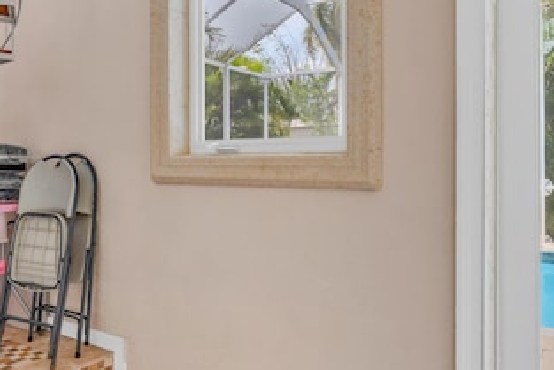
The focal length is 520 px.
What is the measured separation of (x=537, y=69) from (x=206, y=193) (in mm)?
1360

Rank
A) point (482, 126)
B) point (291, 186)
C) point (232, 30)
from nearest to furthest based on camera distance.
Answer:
point (482, 126) < point (291, 186) < point (232, 30)

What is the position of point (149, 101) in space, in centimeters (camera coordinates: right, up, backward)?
(-63, 41, -245)

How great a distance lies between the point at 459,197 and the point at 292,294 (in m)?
0.76

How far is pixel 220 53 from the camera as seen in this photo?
247 centimetres

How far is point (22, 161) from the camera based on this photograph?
290 centimetres

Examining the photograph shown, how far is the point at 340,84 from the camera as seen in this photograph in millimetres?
2149

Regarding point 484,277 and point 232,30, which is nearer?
point 484,277

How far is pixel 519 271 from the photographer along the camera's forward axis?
1.84m

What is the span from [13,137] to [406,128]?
2503 millimetres

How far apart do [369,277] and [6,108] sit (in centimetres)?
257

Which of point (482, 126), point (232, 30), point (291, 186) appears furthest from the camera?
point (232, 30)

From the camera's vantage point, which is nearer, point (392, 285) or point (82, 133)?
point (392, 285)

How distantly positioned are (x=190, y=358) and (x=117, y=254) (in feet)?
2.14

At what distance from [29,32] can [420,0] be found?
2.37 metres

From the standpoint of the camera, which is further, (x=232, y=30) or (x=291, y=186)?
(x=232, y=30)

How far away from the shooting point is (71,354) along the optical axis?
8.39ft

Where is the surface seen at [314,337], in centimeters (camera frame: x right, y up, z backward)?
(14, -59, -205)

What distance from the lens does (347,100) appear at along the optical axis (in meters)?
1.92

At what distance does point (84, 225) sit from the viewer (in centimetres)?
271

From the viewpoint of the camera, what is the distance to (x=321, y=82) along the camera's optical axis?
7.26 ft

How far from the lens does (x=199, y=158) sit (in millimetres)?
2303

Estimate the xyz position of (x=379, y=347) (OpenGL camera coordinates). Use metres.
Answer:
(0.36, -0.58, -1.91)
